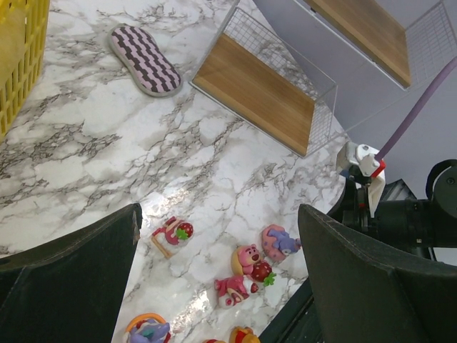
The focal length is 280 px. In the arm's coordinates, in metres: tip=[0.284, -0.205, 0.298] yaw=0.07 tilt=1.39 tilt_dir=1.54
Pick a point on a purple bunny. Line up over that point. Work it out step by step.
Purple bunny: pixel (286, 244)
Going straight down, the gripper lands at: (125, 277)
Error right in the image ~ 0.240 m
Error up in the image ~ 0.062 m
Image right, in the arm's axes = (cos(yaw), sin(yaw)) = (cos(0.07), sin(0.07)) = (0.998, 0.070)
Image up, in the arm's axes = (-sin(yaw), cos(yaw)) = (-0.070, 0.998)
Move = error right * image right + error up * image up = 0.240 * (0.998, 0.070) + 0.062 * (-0.070, 0.998) = (0.235, 0.079) m
Target = tip + move = (0.284, -0.205) + (0.235, 0.079) = (0.519, -0.126) m
Distance to move = sqrt(0.235**2 + 0.079**2) = 0.248 m
Lined up already (within 0.02 m)? 0.248 >= 0.02, so no
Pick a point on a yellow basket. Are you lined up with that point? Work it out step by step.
Yellow basket: pixel (23, 17)
Going straight down, the gripper lands at: (125, 277)
Error right in the image ~ -0.158 m
Error up in the image ~ 0.201 m
Image right, in the arm's axes = (cos(yaw), sin(yaw)) = (cos(0.07), sin(0.07)) = (0.998, 0.070)
Image up, in the arm's axes = (-sin(yaw), cos(yaw)) = (-0.070, 0.998)
Move = error right * image right + error up * image up = -0.158 * (0.998, 0.070) + 0.201 * (-0.070, 0.998) = (-0.172, 0.190) m
Target = tip + move = (0.284, -0.205) + (-0.172, 0.190) = (0.112, -0.015) m
Distance to move = sqrt((-0.172)**2 + 0.190**2) = 0.256 m
Lined up (within 0.02 m)? 0.256 >= 0.02, so no
